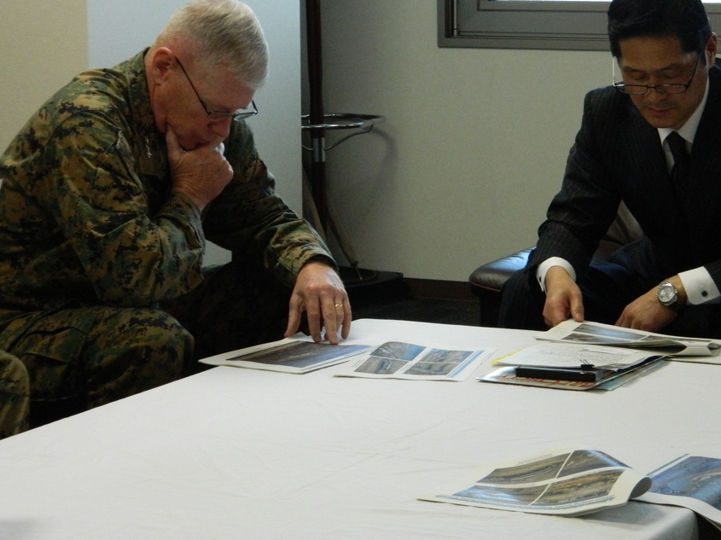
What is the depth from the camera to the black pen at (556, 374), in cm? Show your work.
Opposite edges: (514, 371), (598, 375)
Physical size across the line of sight ≈ 14.0 cm
Size in the image = sqrt((598 - 514)^2 + (375 - 371)^2) = 84 px
Focal length ≈ 1990 px
Depth = focal length * physical size / size in the image = 1990 * 14.0 / 84 = 331.7 cm
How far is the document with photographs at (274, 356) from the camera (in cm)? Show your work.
Opposite edges: (198, 361), (371, 345)
Physical size across the line of sight ≈ 30.7 cm
Size in the image = sqrt((371 - 198)^2 + (361 - 345)^2) = 174 px
Depth = focal length * physical size / size in the image = 1990 * 30.7 / 174 = 351.1 cm
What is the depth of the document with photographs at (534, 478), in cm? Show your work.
Opposite edges: (420, 497), (640, 496)
Physical size across the line of sight ≈ 31.6 cm
Size in the image = sqrt((640 - 420)^2 + (497 - 496)^2) = 220 px
Depth = focal length * physical size / size in the image = 1990 * 31.6 / 220 = 285.8 cm
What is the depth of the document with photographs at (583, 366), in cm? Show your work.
Opposite edges: (478, 379), (664, 356)
Physical size across the line of sight ≈ 31.9 cm
Size in the image = sqrt((664 - 478)^2 + (379 - 356)^2) = 187 px
Depth = focal length * physical size / size in the image = 1990 * 31.9 / 187 = 339.5 cm
